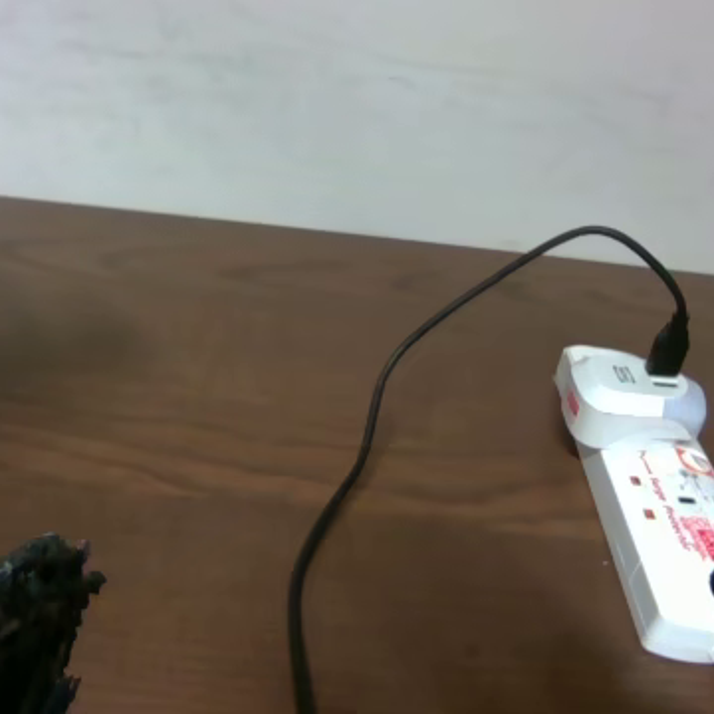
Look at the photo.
(1) With 39 cm more along my pointing direction, would I still be short of the black plug? Yes or no?
Solution: no
